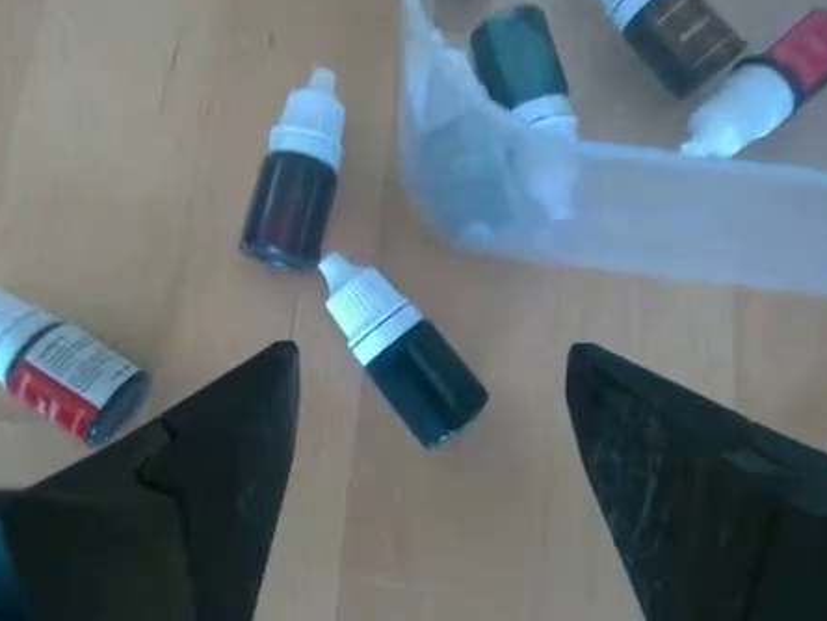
If the photo is rotated 180 degrees, on which side of the small dark bottle at pixel [298, 171] does the small red-labelled bottle at pixel [777, 79] appear, left or right?
Answer:
left
To set a block down between the small red-labelled bottle at pixel [777, 79] and the small dark bottle at pixel [298, 171] in the image, which side of the small dark bottle at pixel [298, 171] should it go on, left or right?
Answer:
right
